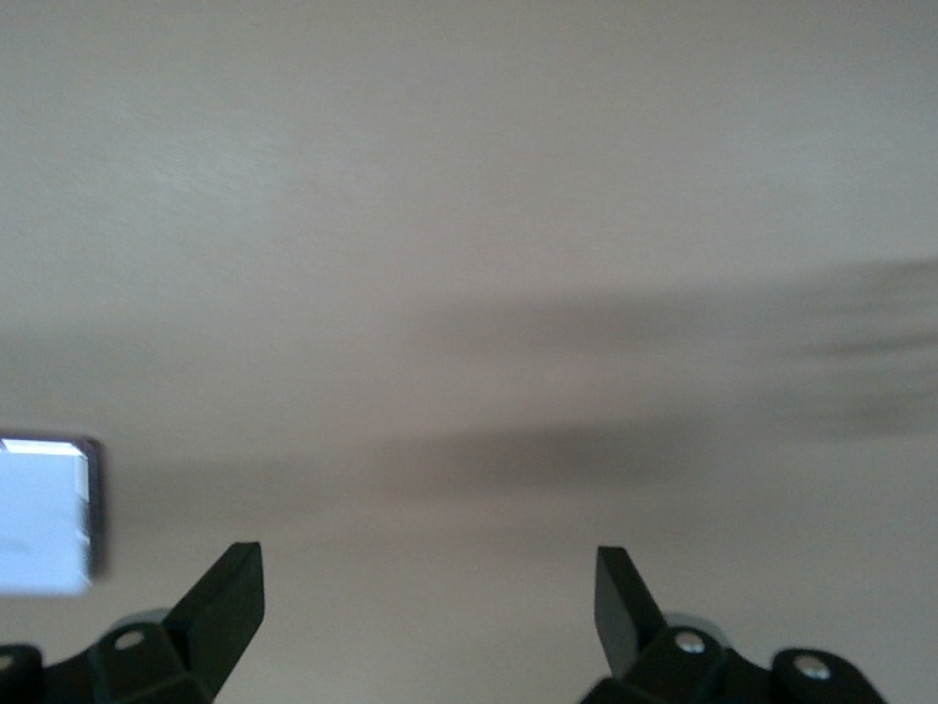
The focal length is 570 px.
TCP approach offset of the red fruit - no red fruit in view
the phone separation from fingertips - 27 cm
